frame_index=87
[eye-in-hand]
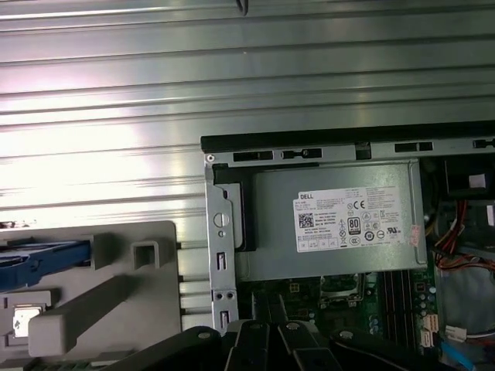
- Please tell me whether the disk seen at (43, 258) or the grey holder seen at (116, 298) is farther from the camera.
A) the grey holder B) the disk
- A) the grey holder
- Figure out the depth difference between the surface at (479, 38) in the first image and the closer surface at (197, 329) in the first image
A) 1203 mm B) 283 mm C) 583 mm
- B) 283 mm
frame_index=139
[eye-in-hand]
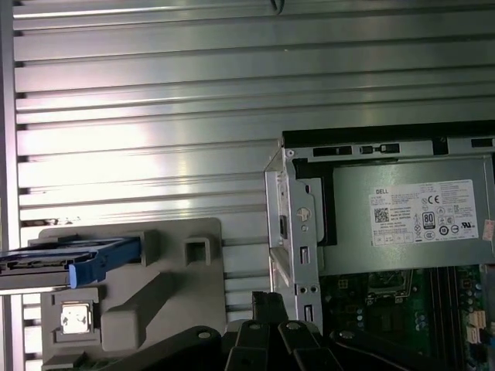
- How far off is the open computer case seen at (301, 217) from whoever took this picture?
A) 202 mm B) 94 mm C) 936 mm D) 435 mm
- A) 202 mm
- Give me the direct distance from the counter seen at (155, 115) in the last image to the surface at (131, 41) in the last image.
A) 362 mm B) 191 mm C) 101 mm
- C) 101 mm
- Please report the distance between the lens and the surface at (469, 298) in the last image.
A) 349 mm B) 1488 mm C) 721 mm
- A) 349 mm
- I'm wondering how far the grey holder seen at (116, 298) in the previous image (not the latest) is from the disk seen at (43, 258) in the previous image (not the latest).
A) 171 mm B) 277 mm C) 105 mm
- C) 105 mm
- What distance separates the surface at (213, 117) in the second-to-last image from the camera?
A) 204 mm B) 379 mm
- B) 379 mm
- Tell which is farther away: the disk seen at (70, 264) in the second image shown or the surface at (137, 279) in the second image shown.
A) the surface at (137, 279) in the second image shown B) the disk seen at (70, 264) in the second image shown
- A) the surface at (137, 279) in the second image shown
